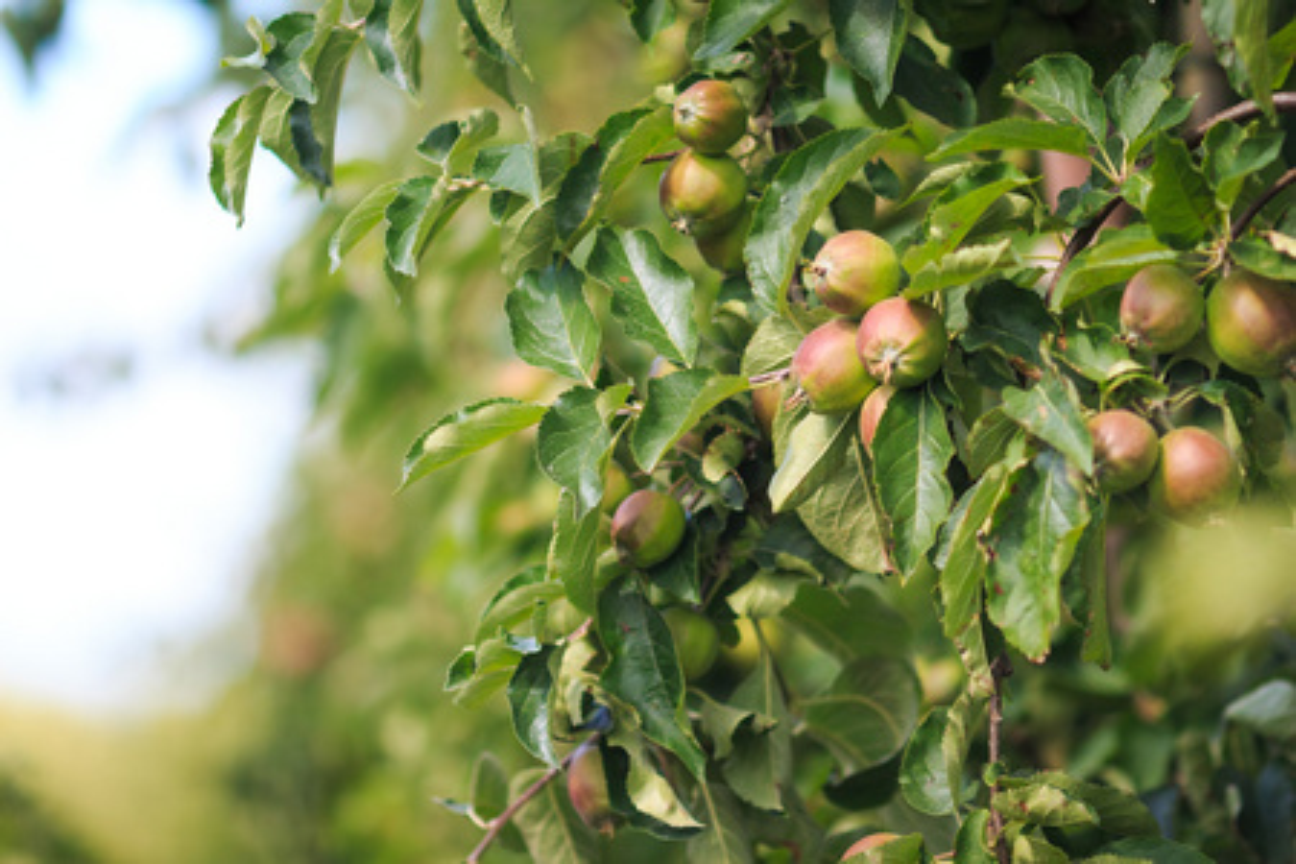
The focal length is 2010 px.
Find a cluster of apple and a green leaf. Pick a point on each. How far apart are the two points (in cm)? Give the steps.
Cluster of apple: pixel (865, 332), depth ≈ 74.1 cm
Green leaf: pixel (1035, 554), depth ≈ 70.9 cm
Difference in the image plane ≈ 9.8 cm
Depth difference = 74.1 - 70.9 = 3.2 cm
Distance = √(difference in the image plane² + depth difference²) = √(9.8² + 3.2²) = 10.3 cm
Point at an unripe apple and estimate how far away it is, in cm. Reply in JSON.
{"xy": [830, 370], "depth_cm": 75.5}
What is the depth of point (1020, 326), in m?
0.741
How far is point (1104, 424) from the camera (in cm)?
72.3
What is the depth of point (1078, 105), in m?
0.775
